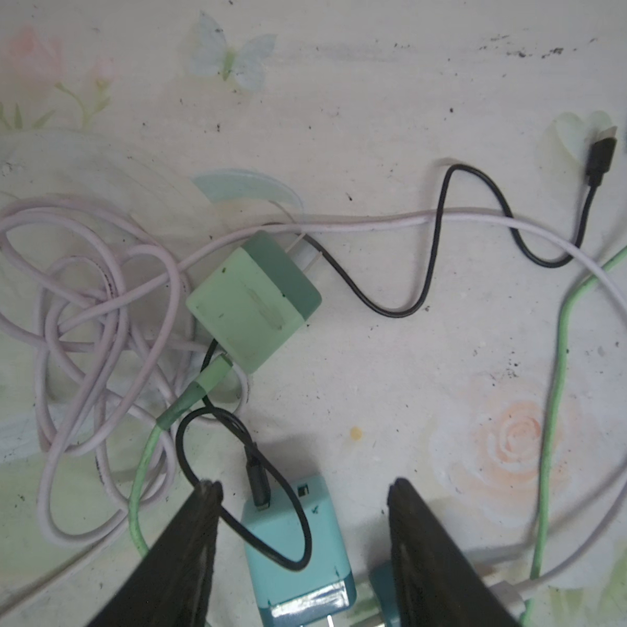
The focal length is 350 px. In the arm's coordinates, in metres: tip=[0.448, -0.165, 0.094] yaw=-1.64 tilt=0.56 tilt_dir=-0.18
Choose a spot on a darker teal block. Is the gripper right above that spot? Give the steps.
Darker teal block: pixel (381, 583)
Spot straight below the gripper: (290, 427)
Gap right in the image: about 0.042 m
Gap up in the image: about -0.064 m
Image right, in the arm's axes = (cos(yaw), sin(yaw)) = (cos(-1.64), sin(-1.64)) = (-0.069, -0.998)
Image up, in the arm's axes = (-sin(yaw), cos(yaw)) = (0.998, -0.069)
Move = gap right * image right + gap up * image up = 0.042 * (-0.069, -0.998) + (-0.064) * (0.998, -0.069) = (-0.067, -0.037) m
New position = tip + move = (0.448, -0.165) + (-0.067, -0.037) = (0.381, -0.202) m
Distance to move = sqrt((-0.067)^2 + (-0.037)^2) = 0.077 m
Lined up (within 0.02 m)? 0.077 >= 0.02, so no
